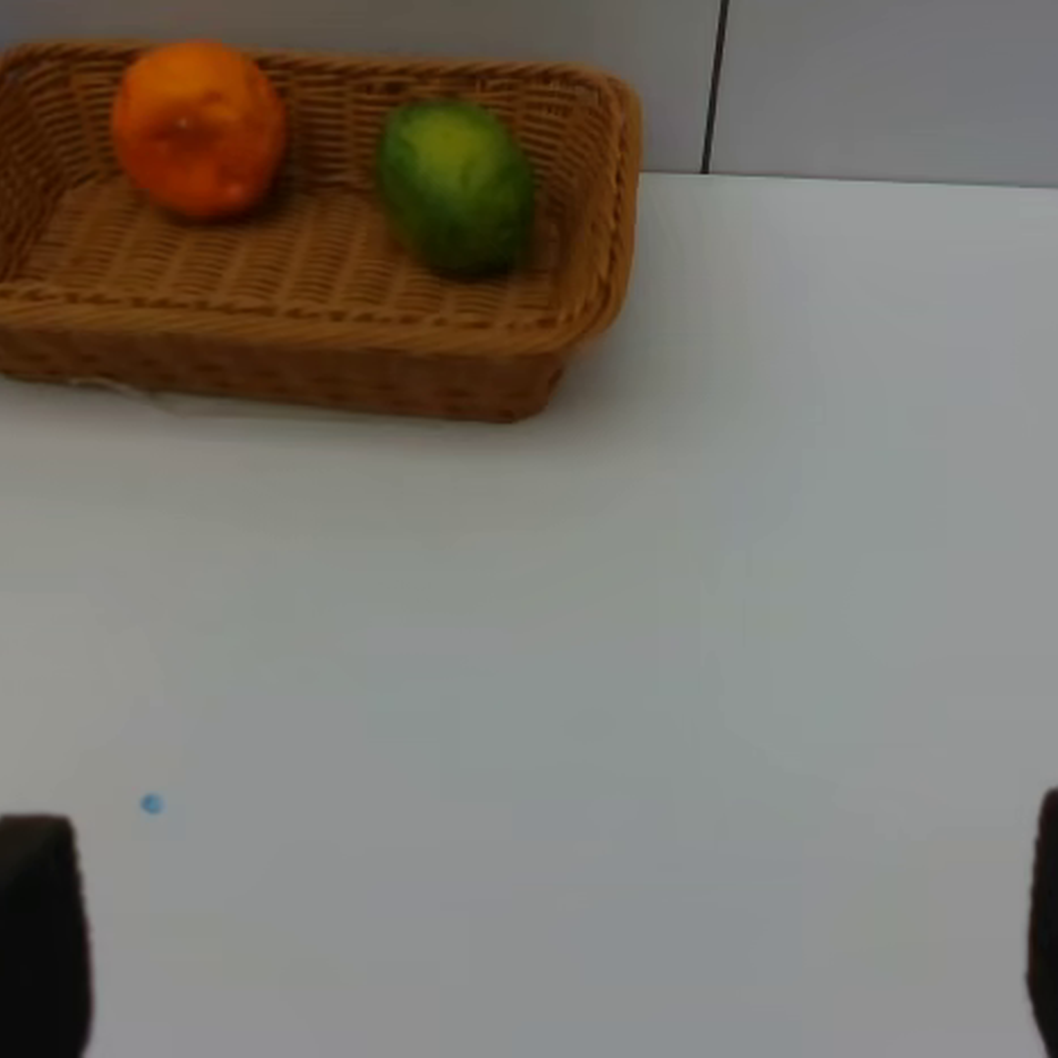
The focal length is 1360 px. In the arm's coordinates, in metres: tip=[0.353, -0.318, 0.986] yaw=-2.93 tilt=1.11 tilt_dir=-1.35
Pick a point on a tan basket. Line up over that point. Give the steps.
Tan basket: pixel (241, 352)
Spot straight below the gripper: below the picture
Error right in the picture ≈ -0.110 m
Error up in the picture ≈ 0.335 m
Picture right, in the arm's axes = (cos(yaw), sin(yaw)) = (cos(-2.93), sin(-2.93)) = (-0.978, -0.210)
Picture up, in the arm's axes = (-sin(yaw), cos(yaw)) = (0.210, -0.978)
Move = error right × picture right + error up × picture up = -0.110 × (-0.978, -0.210) + 0.335 × (0.210, -0.978) = (0.178, -0.305) m
Goal = tip + move = (0.353, -0.318) + (0.178, -0.305) = (0.531, -0.623) m
Distance to move = √(0.178² + (-0.305)²) = 0.353 m
Lined up to begin with (within 0.02 m)? 0.353 ≥ 0.02, so no
